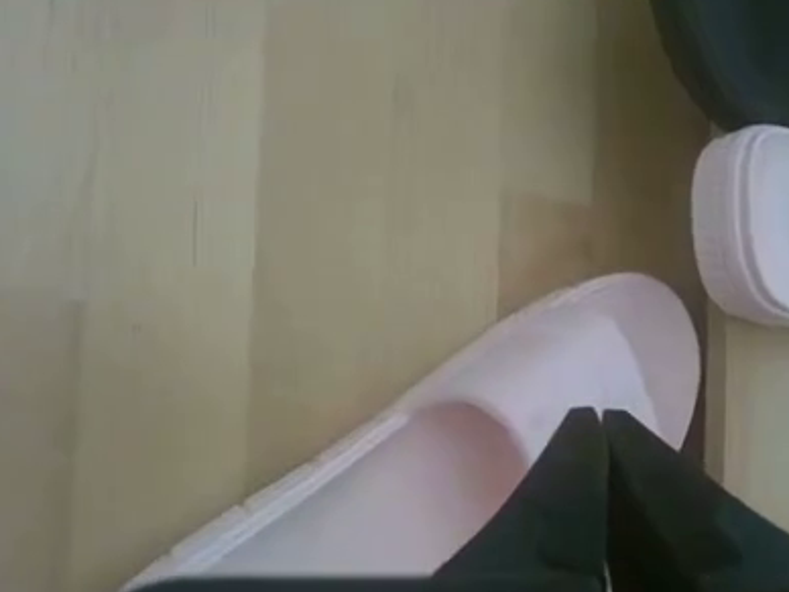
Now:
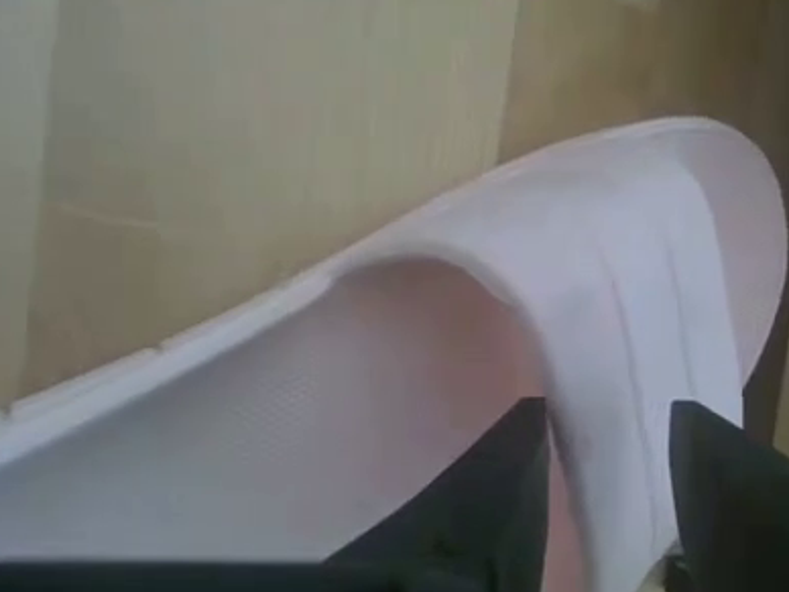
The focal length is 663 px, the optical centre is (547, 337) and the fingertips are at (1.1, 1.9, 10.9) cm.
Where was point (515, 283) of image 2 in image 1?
[507, 412]
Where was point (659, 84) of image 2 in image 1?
[602, 245]
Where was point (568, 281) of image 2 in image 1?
[537, 406]
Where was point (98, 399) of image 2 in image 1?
[299, 494]
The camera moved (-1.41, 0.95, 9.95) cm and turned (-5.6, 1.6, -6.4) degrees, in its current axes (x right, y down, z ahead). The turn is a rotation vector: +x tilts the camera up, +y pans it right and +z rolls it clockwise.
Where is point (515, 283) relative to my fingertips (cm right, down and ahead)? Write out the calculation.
In image 1: (507, 412)
Lens distortion: small
Without the rotation = (507, 412) rotated by (5.6, -1.6, 6.4) degrees = (484, 341)
Disparity in y = 341 − 283 = 58 px
Pixels from centre = 341 − 337 = 4 px
Depth = (focal length × move down − pixels from centre × move ahead) / disparity = (663 × 0.95 − 4 × 9.95) / 58 = (629.85 − 39.8) / 58 = 590.05 / 58 = 10.2 cm
Right of the camera = (x − centre x) × depth / focal length = (515 − 547) × 10.2 / 663 = -0.5 cm
Down from the camera = (y − centre y) × depth / focal length = (283 − 337) × 10.2 / 663 = -0.8 cm
Offset = (right, down, depth) − fingertips = (-0.5, -0.8, 10.2) − (1.1, 1.9, 10.9) = (-1.6, -2.7, -0.7) cm
Between the fingers? no
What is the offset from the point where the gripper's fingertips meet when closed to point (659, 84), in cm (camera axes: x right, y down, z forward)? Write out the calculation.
In image 1: (602, 245)
Lens distortion: small
Without the rotation = (602, 245) rotated by (5.6, -1.6, 6.4) degrees = (598, 184)
Disparity in y = 184 − 84 = 100 px
Pixels from centre = 184 − 337 = -153 px
Depth = (focal length × move down − pixels from centre × move ahead) / disparity = (663 × 0.95 − (-153) × 9.95) / 100 = (629.85 − (-1522.35)) / 100 = 2152.2 / 100 = 21.5 cm
Right of the camera = (x − centre x) × depth / focal length = (659 − 547) × 21.5 / 663 = 3.6 cm
Down from the camera = (y − centre y) × depth / focal length = (84 − 337) × 21.5 / 663 = -8.2 cm
Offset = (right, down, depth) − fingertips = (3.6, -8.2, 21.5) − (1.1, 1.9, 10.9) = (2.5, -10.1, 10.6) cm
Between the fingers? no
